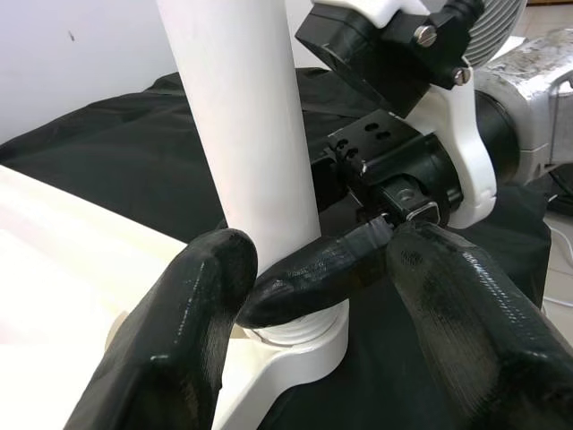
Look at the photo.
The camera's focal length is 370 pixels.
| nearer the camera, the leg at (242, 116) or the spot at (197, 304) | The spot at (197, 304). |
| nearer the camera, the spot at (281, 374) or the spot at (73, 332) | The spot at (281, 374). |
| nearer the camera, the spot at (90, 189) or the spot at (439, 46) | The spot at (439, 46). |
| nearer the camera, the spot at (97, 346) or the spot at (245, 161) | The spot at (245, 161). |
